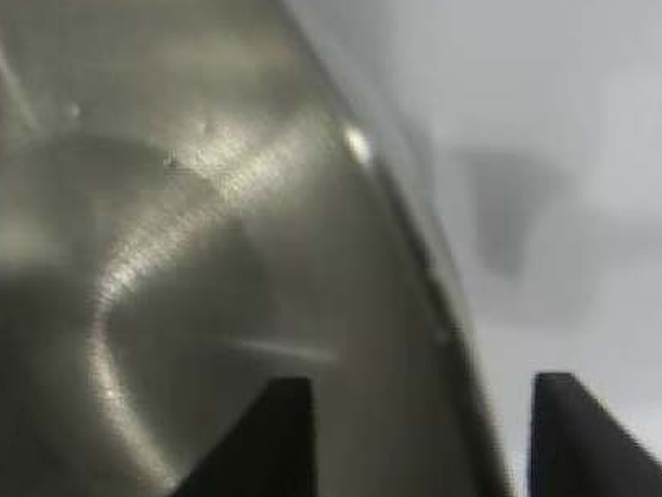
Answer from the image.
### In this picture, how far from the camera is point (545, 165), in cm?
14.9

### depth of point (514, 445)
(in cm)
15.7

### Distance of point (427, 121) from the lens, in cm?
15.4

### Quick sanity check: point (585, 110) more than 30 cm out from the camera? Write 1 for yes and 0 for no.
0

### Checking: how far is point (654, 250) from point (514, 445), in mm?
45

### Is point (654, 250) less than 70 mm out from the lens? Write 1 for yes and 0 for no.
0

